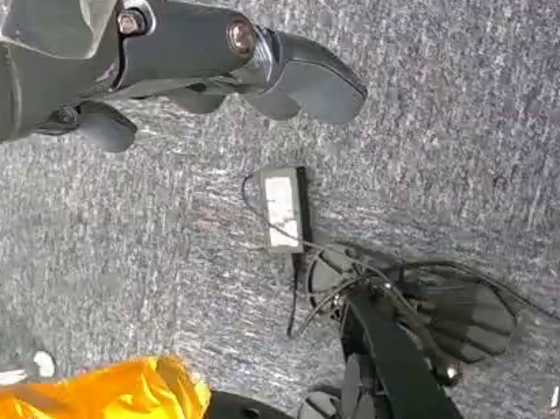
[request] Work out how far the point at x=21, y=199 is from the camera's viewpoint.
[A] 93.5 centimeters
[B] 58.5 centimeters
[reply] [A]
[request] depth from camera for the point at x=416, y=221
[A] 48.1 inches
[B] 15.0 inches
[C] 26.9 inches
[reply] [C]
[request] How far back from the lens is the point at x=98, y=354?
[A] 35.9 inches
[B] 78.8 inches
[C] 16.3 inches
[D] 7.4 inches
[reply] [A]
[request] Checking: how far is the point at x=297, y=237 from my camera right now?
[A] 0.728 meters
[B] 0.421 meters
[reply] [A]
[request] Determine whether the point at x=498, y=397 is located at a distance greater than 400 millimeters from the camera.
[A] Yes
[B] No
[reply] [A]
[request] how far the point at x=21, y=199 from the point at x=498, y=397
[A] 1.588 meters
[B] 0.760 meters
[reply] [B]
